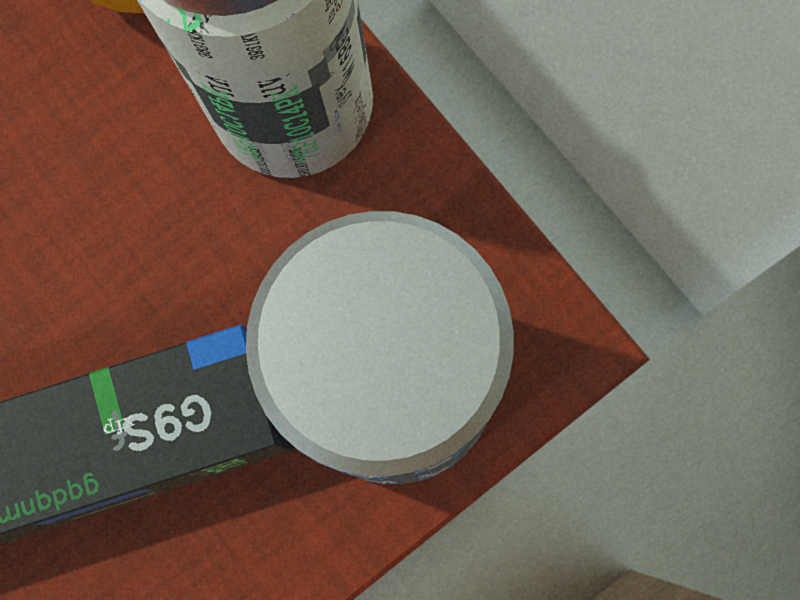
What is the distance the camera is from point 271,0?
27.8cm

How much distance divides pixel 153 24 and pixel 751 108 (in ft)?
1.629

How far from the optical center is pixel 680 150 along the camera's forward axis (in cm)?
83.7

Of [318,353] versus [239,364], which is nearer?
[318,353]

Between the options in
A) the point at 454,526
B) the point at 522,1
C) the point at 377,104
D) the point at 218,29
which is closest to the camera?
the point at 218,29

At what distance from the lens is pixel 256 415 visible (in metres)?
0.360

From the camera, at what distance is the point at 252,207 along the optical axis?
0.413m

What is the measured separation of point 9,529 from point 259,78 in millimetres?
172

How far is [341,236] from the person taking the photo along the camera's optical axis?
0.972 feet

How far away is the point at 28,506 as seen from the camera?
14.07 inches

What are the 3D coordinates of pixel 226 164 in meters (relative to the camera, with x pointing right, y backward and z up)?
(-0.068, -0.417, 0.053)

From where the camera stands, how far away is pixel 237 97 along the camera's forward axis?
1.082 ft

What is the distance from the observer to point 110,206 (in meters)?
0.415

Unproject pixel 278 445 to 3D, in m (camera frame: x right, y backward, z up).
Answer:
(-0.041, -0.361, -0.049)

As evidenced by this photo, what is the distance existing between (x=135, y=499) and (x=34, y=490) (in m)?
0.039

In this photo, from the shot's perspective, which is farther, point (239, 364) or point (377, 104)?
point (377, 104)

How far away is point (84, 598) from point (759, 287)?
826mm

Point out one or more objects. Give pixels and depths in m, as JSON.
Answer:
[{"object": "can", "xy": [380, 346], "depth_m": 0.290}]
